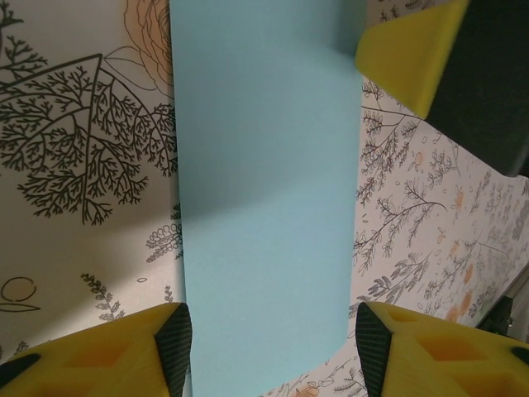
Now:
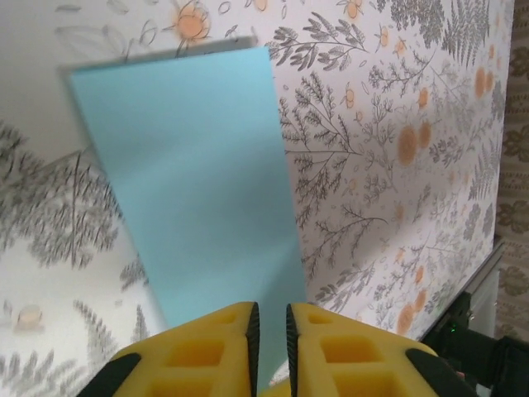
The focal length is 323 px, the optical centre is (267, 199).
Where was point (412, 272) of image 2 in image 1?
[462, 270]
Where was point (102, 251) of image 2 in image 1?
[125, 206]
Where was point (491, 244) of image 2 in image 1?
out of view
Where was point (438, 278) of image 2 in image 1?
[484, 279]
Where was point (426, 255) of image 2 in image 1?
[478, 252]
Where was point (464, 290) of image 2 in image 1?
[505, 295]
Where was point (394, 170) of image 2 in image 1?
[460, 149]
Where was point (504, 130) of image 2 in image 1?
out of view
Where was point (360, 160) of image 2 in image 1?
[430, 131]
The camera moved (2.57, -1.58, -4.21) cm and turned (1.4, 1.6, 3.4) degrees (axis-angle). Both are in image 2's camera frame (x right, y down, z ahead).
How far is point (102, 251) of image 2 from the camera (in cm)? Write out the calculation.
Same point in image 1: (125, 206)
Lens distortion: small
Without the rotation = (125, 206) rotated by (-1.4, -1.6, -3.4) degrees = (115, 223)
Shift in y = 223 - 251 = -28 px
Pixels from centre = 223 - 199 = 24 px
Depth = (focal length · move down - pixels from centre · move ahead) / shift = (323 · (-1.58) - 24 · (-4.21)) / (-28) = (-510.34 - (-101.04)) / (-28) = -409.3 / (-28) = 14.6 cm
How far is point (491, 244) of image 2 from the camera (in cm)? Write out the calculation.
Same point in image 1: out of view, so can't triangulate
Estimated depth ≈ 58.9 cm
